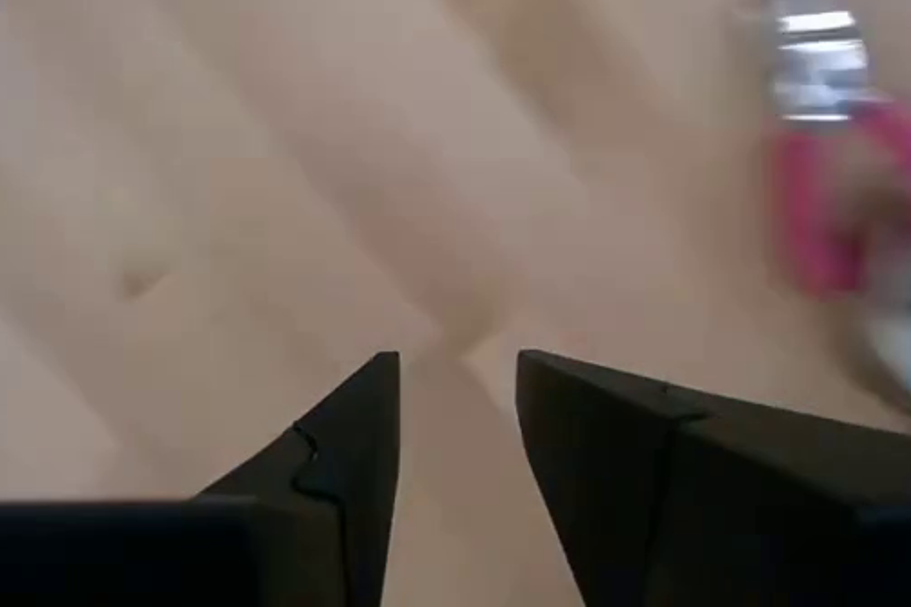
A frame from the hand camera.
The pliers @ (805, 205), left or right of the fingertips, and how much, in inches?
6.8 right
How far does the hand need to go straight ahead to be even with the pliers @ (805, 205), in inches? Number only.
6.8
